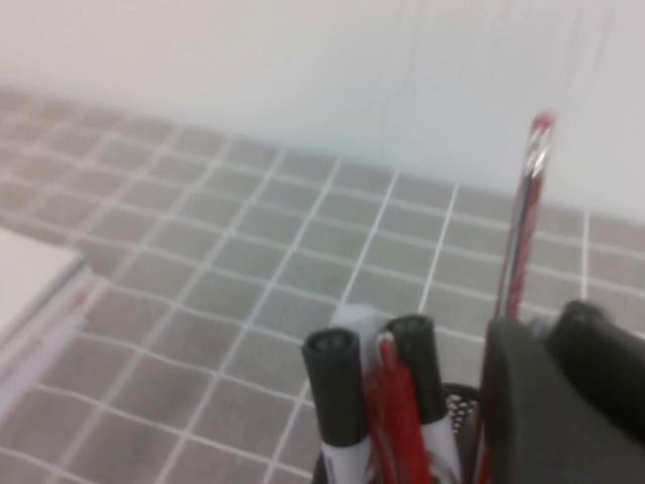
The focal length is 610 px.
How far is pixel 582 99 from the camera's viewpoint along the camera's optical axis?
413 mm

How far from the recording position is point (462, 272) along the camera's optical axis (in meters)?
0.415

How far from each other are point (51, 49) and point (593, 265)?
1.618ft

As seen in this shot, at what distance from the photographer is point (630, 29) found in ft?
1.228

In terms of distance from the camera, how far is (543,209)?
472mm

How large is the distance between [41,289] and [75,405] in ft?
0.215

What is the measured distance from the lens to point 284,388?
0.341m

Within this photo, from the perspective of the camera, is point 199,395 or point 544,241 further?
point 544,241

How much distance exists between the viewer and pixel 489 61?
420 millimetres

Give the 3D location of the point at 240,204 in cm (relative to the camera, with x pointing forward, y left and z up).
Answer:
(47.9, 5.8, 3.5)

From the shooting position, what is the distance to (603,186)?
44.5 cm

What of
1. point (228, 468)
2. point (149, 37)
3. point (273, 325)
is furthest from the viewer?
point (149, 37)

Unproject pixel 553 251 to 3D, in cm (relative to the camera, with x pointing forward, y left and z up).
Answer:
(43.0, -16.8, -0.2)

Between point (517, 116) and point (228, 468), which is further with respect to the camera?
point (517, 116)

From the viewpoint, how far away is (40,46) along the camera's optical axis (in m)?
0.567

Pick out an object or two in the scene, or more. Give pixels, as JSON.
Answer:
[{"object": "pen", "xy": [549, 338]}]

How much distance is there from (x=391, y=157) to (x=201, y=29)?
18.5cm

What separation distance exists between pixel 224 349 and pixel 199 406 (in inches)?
1.63
